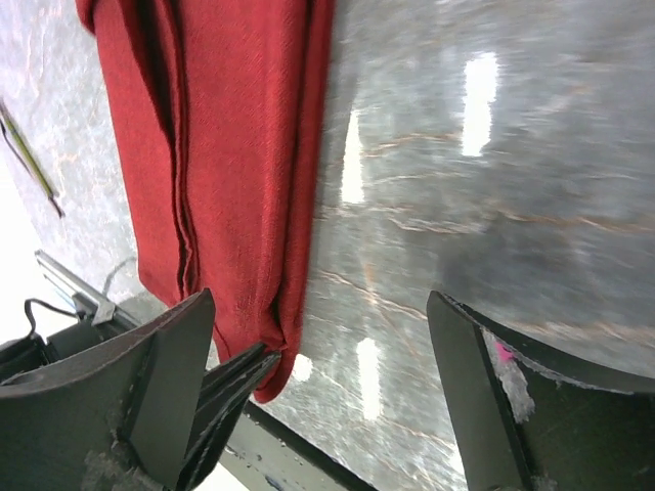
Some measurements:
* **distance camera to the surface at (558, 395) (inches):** 2.7
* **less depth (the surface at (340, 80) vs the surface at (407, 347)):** surface at (340, 80)
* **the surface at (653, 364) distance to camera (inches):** 4.5
